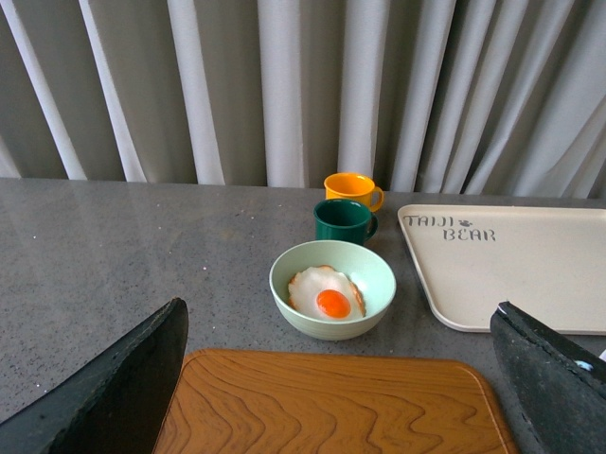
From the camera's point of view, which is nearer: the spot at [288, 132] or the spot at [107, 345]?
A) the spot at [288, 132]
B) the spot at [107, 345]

B) the spot at [107, 345]

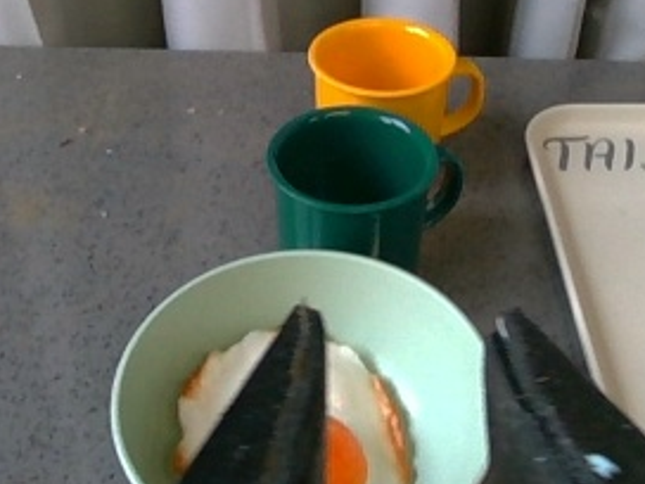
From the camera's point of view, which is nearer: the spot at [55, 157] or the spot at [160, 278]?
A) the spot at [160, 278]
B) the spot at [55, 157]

A) the spot at [160, 278]

